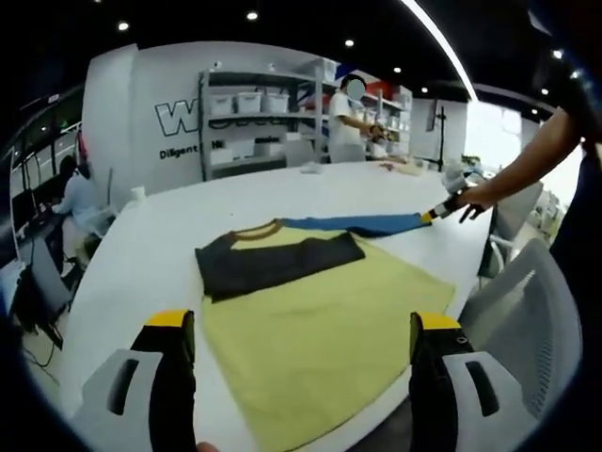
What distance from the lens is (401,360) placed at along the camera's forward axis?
177 millimetres

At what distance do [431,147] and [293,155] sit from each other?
3866mm

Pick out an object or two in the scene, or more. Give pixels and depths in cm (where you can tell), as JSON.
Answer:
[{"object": "white table", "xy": [150, 254], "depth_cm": 36.2}, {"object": "person", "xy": [345, 122], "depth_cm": 153.5}, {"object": "yellow shirt", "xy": [321, 330], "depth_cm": 23.0}, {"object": "grey chair", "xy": [528, 301]}, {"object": "blue sleeve", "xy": [362, 224]}, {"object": "small cup", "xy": [139, 193], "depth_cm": 67.3}]

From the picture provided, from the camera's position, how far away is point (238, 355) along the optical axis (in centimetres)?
19.0

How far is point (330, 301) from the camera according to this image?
277mm

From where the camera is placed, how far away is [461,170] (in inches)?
15.46

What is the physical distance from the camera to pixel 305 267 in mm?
346

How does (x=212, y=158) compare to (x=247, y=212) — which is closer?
(x=247, y=212)

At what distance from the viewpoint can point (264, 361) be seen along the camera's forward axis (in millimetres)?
187

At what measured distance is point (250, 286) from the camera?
29.5cm

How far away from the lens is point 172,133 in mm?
1940

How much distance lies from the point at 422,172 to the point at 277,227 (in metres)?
1.470

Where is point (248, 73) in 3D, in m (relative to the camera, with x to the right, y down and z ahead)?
(-0.656, -1.772, 1.778)

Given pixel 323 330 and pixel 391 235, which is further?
pixel 391 235

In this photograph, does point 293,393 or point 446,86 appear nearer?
point 293,393

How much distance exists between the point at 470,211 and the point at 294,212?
0.526 metres

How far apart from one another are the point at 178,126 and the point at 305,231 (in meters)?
2.543

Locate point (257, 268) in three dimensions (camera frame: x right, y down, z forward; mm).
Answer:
(-83, 76, 337)
